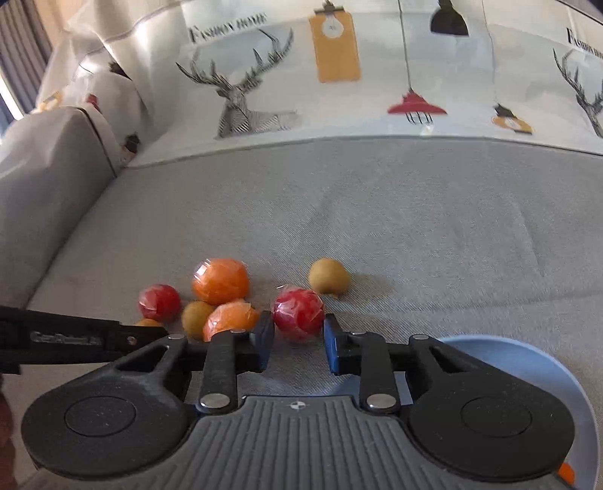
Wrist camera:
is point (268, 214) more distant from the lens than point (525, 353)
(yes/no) Yes
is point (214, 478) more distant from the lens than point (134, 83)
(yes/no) No
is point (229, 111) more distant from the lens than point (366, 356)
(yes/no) Yes
